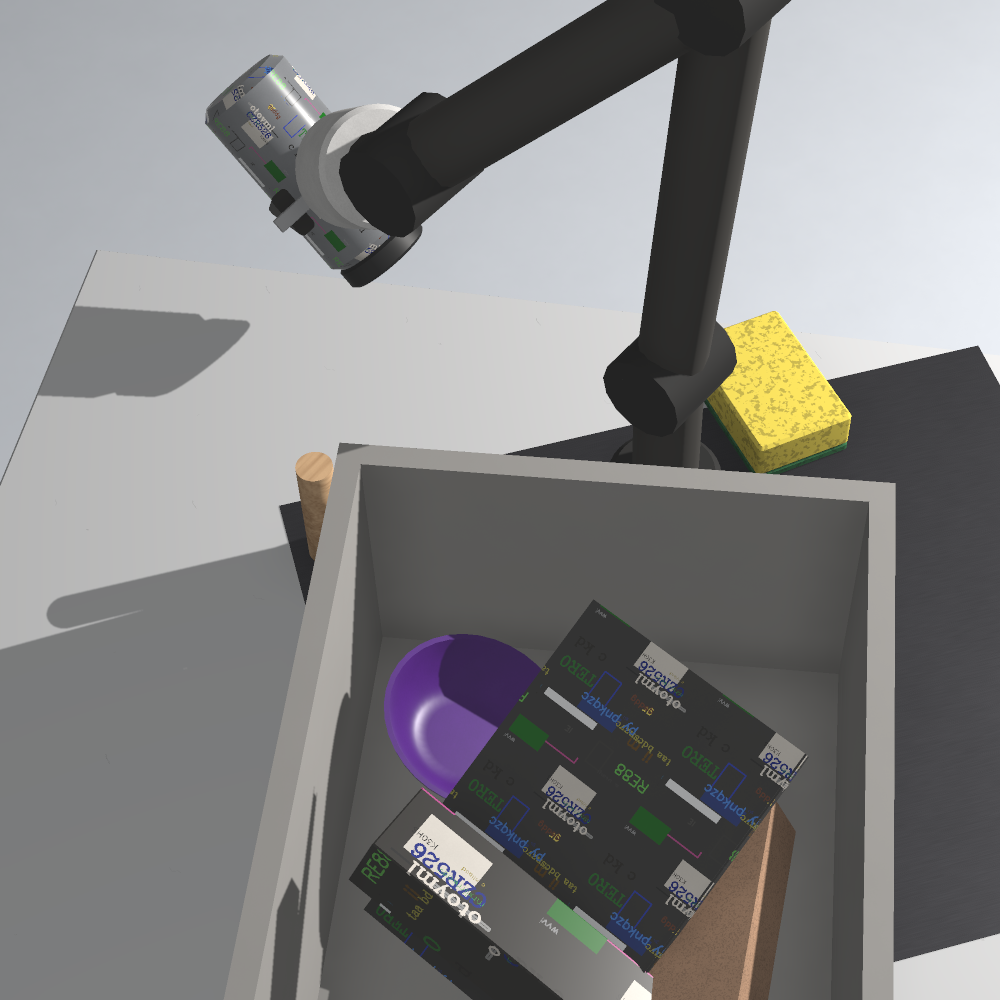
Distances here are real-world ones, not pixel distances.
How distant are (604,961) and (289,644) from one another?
0.356 metres

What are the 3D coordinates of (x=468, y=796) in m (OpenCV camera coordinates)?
(-0.016, 0.146, 1.054)

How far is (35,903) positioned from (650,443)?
440mm

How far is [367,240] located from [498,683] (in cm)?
32.5

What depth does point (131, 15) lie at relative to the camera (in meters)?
2.684

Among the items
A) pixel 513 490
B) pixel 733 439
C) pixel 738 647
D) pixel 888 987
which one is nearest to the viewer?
pixel 888 987

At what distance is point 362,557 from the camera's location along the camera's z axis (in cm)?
118.6

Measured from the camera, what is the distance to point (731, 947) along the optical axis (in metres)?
1.005

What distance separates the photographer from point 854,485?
1136 mm

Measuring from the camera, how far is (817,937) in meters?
1.159

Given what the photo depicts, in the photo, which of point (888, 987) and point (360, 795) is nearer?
point (888, 987)

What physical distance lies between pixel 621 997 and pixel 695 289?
38.1 centimetres

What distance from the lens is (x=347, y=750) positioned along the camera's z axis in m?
1.184

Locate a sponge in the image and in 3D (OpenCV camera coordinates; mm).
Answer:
[777,400], at (176, -63, 1352)

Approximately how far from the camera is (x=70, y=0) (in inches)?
106.50

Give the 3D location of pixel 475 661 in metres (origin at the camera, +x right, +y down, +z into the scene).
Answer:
(-0.013, 0.089, 1.176)

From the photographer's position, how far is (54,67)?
8.621ft

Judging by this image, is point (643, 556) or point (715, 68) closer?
point (715, 68)
